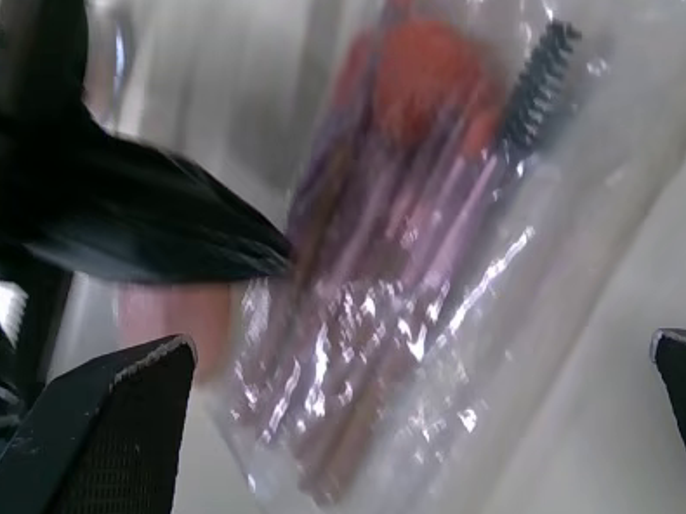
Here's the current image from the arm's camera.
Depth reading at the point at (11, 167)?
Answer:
0.157 meters
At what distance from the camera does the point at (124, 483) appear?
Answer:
0.072 meters
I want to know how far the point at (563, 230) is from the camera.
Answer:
0.118 meters
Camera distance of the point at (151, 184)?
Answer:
0.149 meters
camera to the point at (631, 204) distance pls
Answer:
0.109 meters
